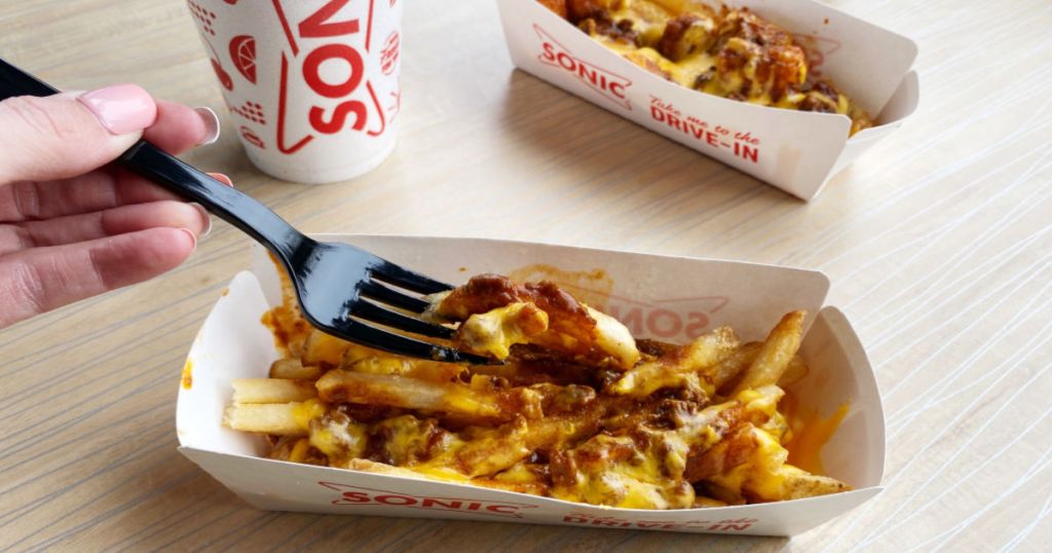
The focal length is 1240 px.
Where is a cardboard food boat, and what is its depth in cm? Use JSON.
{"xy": [607, 289], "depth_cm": 34.4}
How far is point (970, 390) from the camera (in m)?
0.36
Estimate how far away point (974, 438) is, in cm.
34.9
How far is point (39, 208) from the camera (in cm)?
35.0
